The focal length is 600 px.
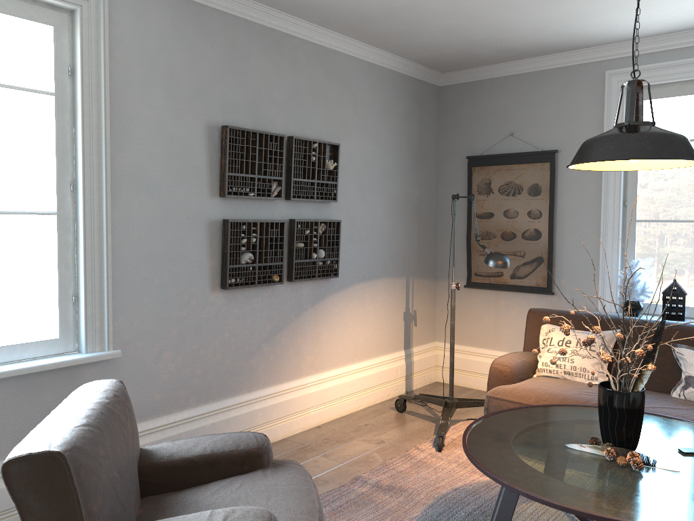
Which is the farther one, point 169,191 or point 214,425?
point 214,425

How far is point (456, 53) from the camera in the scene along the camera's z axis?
4651 millimetres

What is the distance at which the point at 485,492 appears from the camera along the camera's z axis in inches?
124

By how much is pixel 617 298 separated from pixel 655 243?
0.47 metres

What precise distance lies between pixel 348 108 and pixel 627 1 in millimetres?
1904

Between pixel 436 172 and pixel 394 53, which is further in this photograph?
pixel 436 172

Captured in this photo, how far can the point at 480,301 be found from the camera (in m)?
5.19

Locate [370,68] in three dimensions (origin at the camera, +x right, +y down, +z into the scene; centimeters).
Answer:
(18, -143, 459)

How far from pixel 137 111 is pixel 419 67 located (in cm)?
265

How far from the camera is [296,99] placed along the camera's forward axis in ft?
13.1

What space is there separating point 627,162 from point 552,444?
4.15ft

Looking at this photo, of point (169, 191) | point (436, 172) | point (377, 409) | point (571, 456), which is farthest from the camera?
point (436, 172)

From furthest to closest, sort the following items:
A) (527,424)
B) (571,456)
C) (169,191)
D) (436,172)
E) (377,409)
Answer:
(436,172), (377,409), (169,191), (527,424), (571,456)

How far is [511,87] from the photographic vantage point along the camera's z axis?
4.94 meters

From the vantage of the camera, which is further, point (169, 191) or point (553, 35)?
point (553, 35)

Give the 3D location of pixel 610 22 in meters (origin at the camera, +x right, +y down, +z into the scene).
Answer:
(1.72, -1.52, 3.90)

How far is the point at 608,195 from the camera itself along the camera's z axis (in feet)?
14.7

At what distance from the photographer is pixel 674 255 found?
426cm

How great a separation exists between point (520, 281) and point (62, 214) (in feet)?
11.4

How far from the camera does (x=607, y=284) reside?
177 inches

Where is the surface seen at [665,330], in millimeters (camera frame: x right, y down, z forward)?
(1975, 455, 3731)

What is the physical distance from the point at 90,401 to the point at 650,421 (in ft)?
8.17

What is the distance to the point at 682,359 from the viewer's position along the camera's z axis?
3487 millimetres
